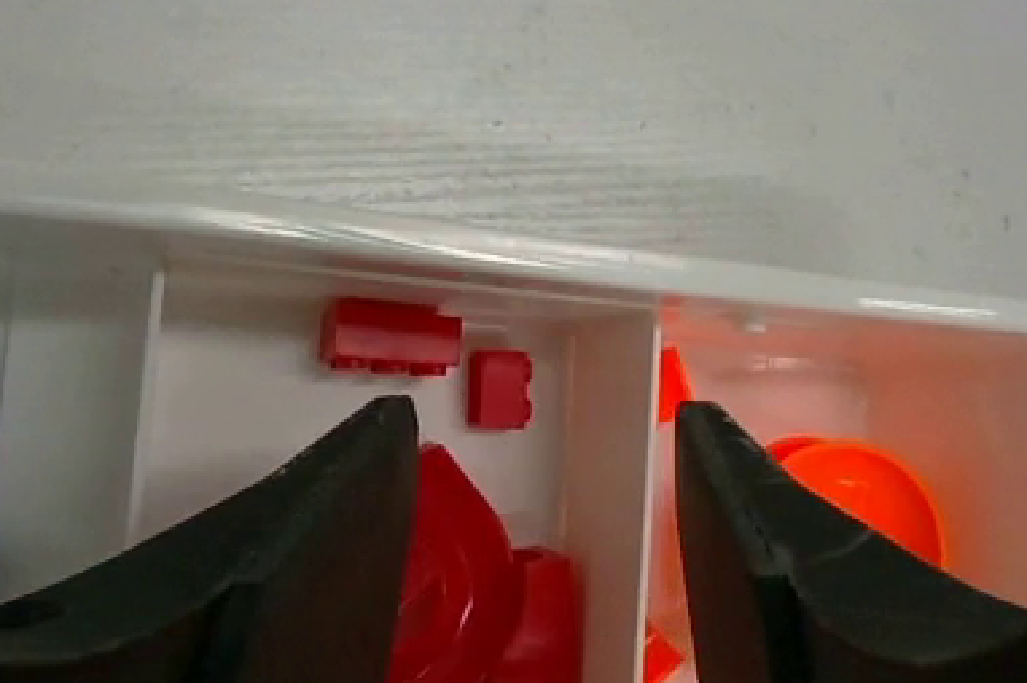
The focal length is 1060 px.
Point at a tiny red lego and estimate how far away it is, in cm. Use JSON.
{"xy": [501, 407], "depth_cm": 21.3}
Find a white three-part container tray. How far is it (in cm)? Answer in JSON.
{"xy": [106, 334], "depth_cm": 18.8}
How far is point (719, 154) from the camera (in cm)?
25.3
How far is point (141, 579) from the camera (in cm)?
8.3
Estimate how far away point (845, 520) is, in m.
0.10
